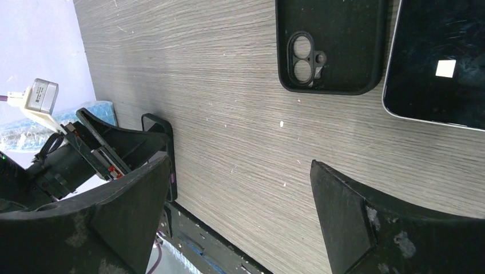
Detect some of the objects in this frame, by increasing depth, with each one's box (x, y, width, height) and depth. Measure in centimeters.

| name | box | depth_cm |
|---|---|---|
| black smartphone | [383, 0, 102, 130] | 13.2 |
| black phone case | [276, 0, 112, 95] | 16.3 |

